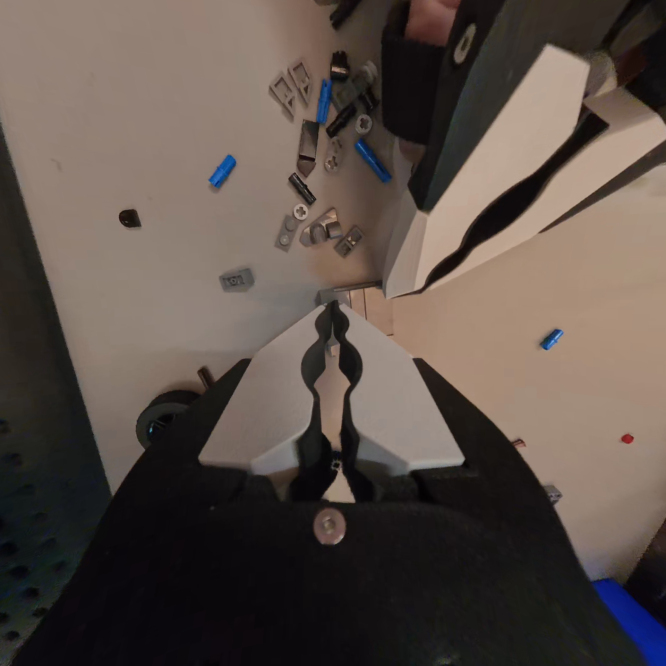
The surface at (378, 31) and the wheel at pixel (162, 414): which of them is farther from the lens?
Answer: The wheel at pixel (162, 414).
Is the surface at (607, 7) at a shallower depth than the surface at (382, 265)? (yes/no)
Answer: Yes.
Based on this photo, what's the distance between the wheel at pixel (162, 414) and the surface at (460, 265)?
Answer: 174 mm.
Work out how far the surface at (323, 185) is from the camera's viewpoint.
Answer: 143 mm.
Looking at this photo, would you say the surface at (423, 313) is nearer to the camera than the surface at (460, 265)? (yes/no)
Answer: No.
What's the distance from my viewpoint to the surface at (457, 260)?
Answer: 117 mm.
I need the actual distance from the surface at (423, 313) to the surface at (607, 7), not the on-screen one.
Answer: 133 mm.
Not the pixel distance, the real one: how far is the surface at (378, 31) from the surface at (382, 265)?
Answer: 103 mm.
